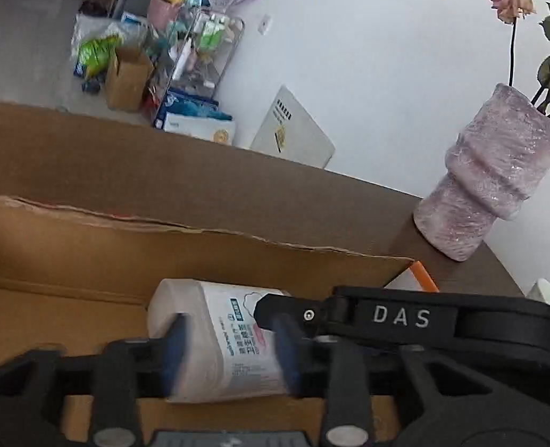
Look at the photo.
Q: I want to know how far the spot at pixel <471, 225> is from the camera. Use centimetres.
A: Roughly 49.6 centimetres from the viewpoint.
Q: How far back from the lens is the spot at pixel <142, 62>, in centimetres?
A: 197.2 centimetres from the camera.
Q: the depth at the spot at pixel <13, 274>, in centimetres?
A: About 18.6 centimetres from the camera.
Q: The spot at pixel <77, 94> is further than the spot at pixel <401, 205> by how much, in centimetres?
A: About 130.3 centimetres.
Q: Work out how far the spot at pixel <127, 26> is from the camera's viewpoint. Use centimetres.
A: 214.1 centimetres from the camera.
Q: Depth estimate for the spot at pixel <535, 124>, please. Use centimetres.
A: Estimated at 40.1 centimetres.
